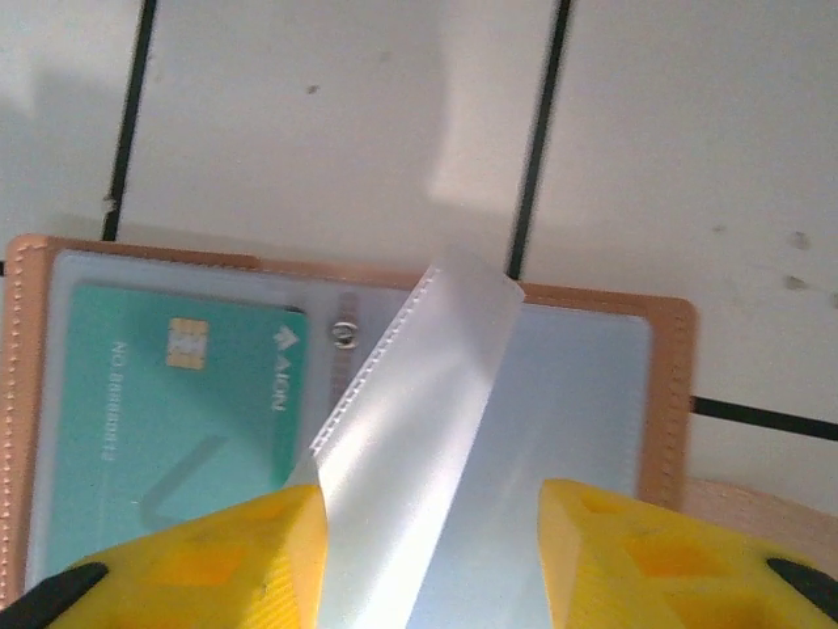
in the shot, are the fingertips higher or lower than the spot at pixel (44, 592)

Higher

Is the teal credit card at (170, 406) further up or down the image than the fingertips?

Up

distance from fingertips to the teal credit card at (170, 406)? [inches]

2.5

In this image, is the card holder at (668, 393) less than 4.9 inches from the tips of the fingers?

Yep

